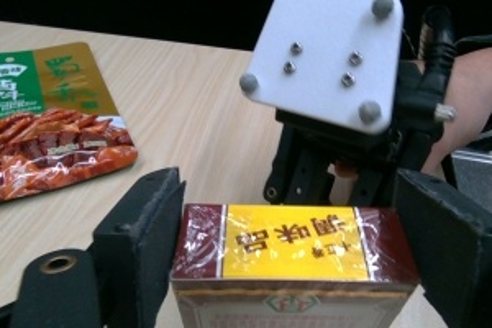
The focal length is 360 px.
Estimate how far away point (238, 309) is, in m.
0.079
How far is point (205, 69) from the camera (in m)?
0.399
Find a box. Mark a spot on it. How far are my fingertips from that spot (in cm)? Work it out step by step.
Where the fingertips would meet: at (286, 194), depth ≈ 11.4 cm
Box: at (294, 245), depth ≈ 7.8 cm
Forward = object depth - fingertip depth = 7.8 - 11.4 = -3.6 cm
Right of the fingertips ≈ -0.1 cm
Down from the fingertips ≈ 0.9 cm
Straight-line distance = sqrt(forward^2 + right^2 + down^2) = sqrt((-3.6)^2 + (-0.1)^2 + 0.9^2) = 3.7 cm
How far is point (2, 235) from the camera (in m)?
0.231
